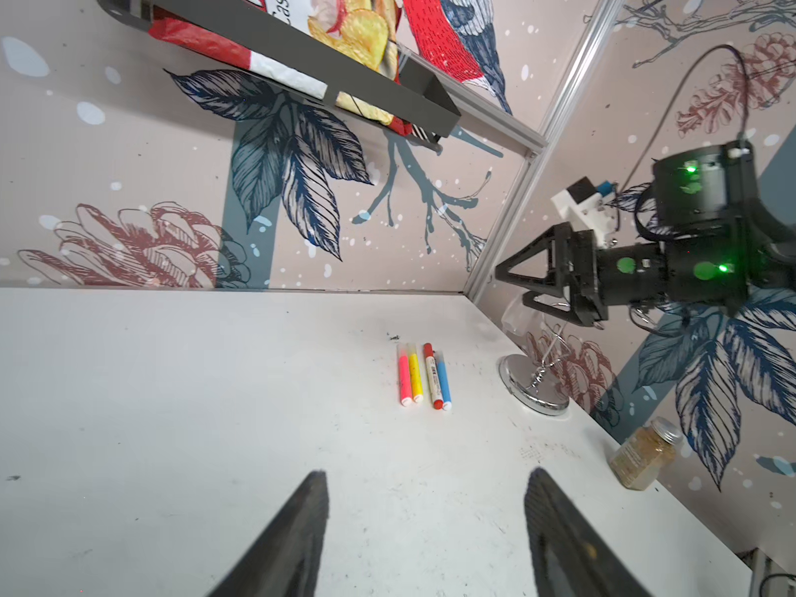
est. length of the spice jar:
12.2 cm
